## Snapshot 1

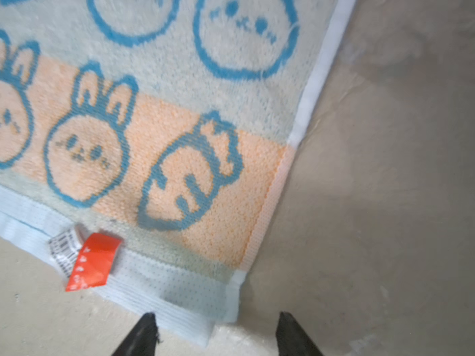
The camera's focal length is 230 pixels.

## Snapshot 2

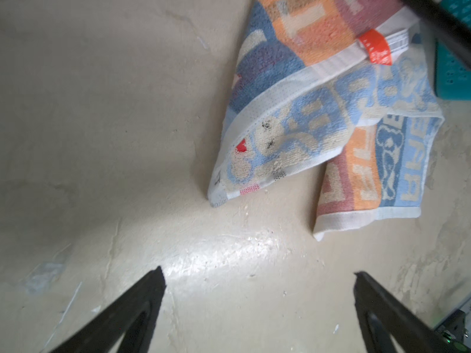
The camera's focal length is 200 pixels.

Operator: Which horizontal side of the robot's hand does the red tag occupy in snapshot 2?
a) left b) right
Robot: b) right
